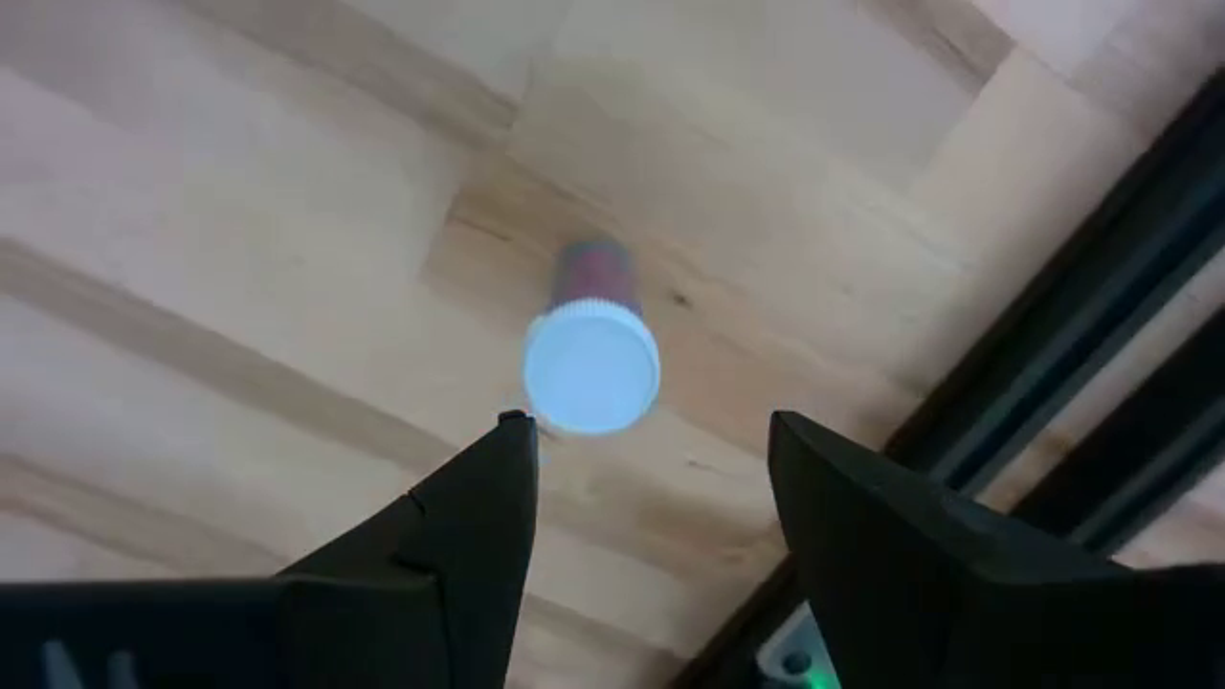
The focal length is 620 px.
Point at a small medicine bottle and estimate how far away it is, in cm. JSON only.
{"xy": [592, 345], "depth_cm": 12.2}
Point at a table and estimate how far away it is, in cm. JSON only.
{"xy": [228, 228], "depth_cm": 17.3}
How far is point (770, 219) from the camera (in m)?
0.171
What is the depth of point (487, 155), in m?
0.165
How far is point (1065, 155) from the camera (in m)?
0.164
